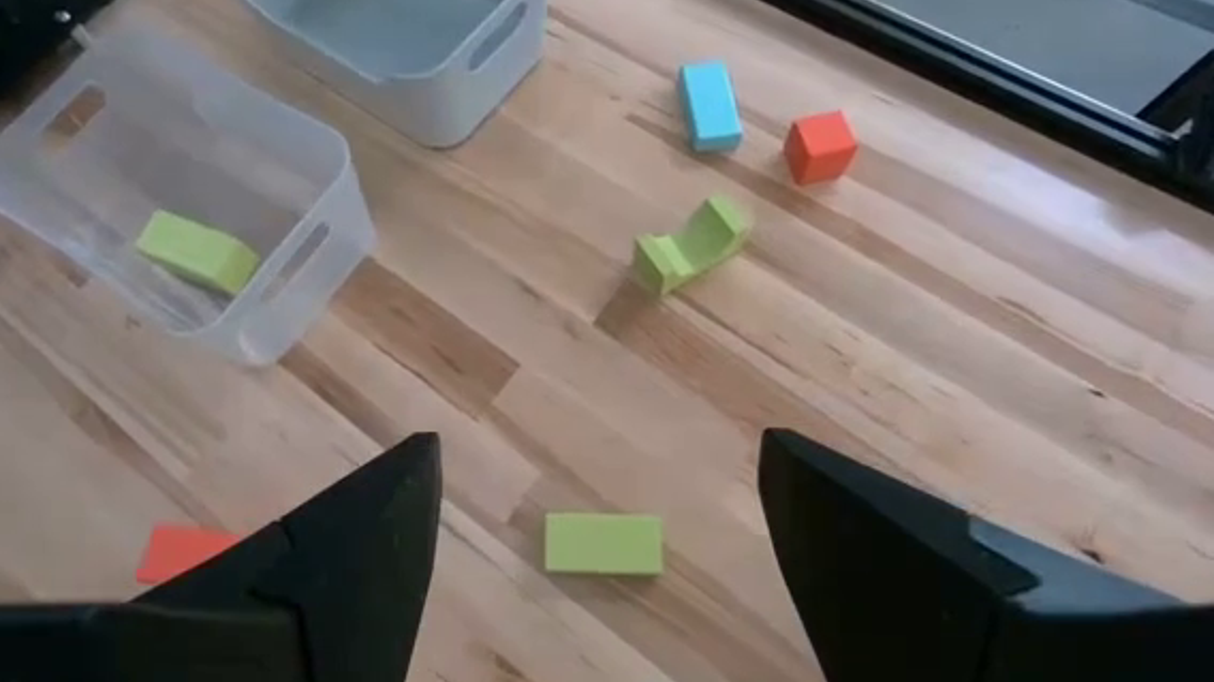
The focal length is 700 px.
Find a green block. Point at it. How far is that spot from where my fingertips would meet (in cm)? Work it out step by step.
Where the fingertips would meet: at (612, 456), depth: about 10.9 cm
Green block: at (605, 546), depth: about 36.2 cm
Ahead = object depth - fingertip depth = 36.2 - 10.9 = 25.3 cm
Right of the fingertips: about 2.1 cm
Down from the fingertips: about 9.0 cm
Total distance = sqrt(ahead^2 + right^2 + down^2) = sqrt(25.3^2 + 2.1^2 + 9.0^2) = 26.9 cm
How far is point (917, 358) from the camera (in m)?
0.400
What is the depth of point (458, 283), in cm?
43.8
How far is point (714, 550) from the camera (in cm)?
37.1
